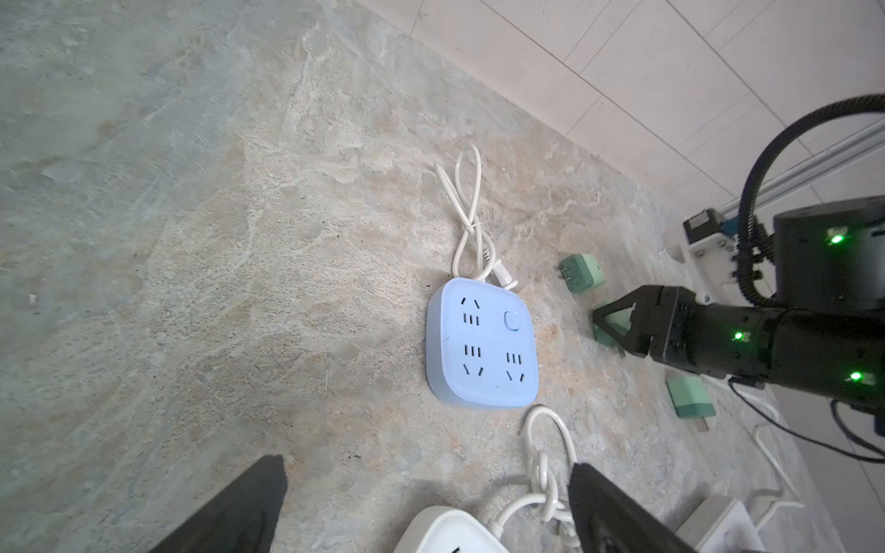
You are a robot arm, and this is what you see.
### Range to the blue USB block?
The z-distance from the camera to the blue USB block is 253 millimeters.

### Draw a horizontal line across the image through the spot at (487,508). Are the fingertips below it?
No.

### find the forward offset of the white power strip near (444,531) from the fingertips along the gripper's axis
To be level with the white power strip near (444,531), the gripper must still advance 44 millimeters.

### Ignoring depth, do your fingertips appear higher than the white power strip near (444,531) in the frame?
Yes.

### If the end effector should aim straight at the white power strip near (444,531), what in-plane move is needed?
Centering the claw on the white power strip near (444,531) means moving it 12 millimeters right and 112 millimeters down.

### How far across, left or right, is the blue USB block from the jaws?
Laterally, the blue USB block lies away from the gripper tips by 46 millimeters right.

